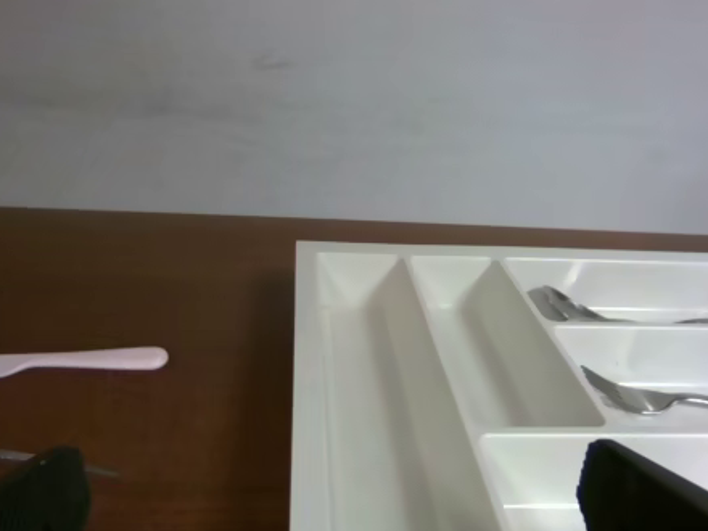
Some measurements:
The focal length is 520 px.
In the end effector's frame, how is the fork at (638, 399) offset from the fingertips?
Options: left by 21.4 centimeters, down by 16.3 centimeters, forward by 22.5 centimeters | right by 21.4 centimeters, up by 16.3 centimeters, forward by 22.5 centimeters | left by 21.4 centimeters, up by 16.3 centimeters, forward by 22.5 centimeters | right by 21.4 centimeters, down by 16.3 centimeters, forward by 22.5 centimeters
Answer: right by 21.4 centimeters, down by 16.3 centimeters, forward by 22.5 centimeters
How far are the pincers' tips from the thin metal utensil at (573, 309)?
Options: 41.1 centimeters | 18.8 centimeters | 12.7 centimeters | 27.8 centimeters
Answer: 41.1 centimeters
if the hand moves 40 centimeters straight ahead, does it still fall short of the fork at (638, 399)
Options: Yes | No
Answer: No
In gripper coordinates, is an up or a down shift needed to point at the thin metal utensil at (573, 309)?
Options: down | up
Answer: down
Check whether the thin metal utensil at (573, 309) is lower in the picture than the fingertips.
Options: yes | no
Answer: no
